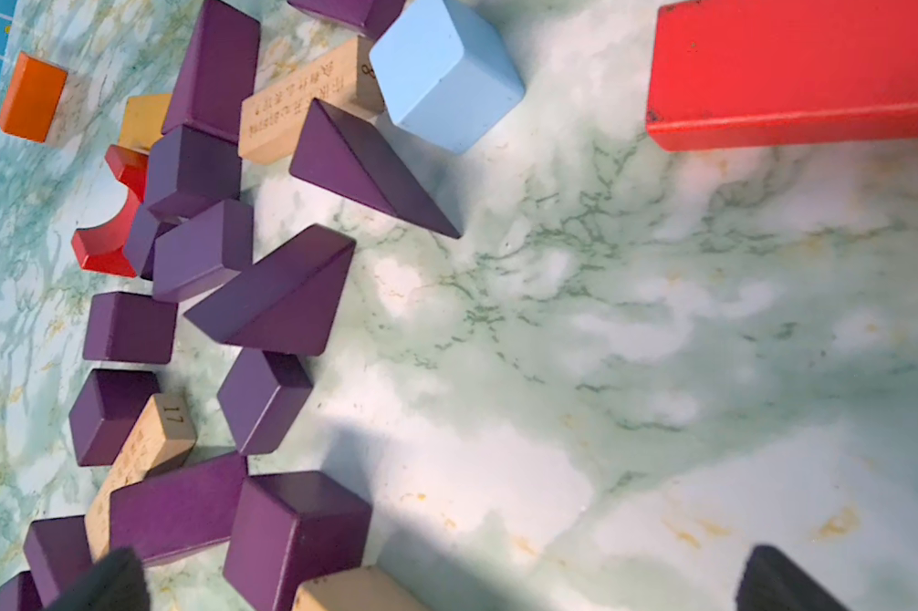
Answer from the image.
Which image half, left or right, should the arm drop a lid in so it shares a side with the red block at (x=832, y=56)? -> Right
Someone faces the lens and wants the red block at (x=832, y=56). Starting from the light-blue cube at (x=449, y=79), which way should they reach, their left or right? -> Left
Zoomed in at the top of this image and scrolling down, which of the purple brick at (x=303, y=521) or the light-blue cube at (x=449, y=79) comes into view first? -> The light-blue cube
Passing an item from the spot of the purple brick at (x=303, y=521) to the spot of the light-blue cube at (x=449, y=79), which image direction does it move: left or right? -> Right
